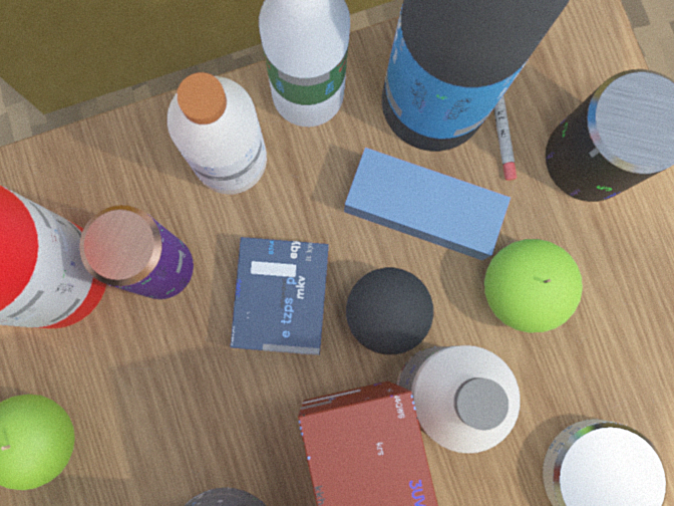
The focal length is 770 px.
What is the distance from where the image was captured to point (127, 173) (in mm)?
631

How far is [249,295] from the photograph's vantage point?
0.594 metres

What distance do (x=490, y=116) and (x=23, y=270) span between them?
388 millimetres

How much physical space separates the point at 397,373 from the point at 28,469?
28.4 centimetres

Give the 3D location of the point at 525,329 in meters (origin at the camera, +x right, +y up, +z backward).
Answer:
(0.141, -0.057, -0.581)

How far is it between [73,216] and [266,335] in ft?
0.623

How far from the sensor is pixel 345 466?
0.449 m

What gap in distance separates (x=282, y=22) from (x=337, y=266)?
0.714 feet

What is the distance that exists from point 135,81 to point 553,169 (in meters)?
0.900

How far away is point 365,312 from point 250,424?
0.137 m

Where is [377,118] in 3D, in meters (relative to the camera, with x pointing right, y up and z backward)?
(0.034, 0.111, -0.641)

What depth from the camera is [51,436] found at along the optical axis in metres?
0.551

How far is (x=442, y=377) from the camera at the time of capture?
0.483m

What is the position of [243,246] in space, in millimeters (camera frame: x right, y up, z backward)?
(-73, 5, -599)

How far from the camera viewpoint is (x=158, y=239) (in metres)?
0.492

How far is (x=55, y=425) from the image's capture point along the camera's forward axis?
0.557 m

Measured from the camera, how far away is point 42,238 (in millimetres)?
474

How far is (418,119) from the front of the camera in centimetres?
57.1
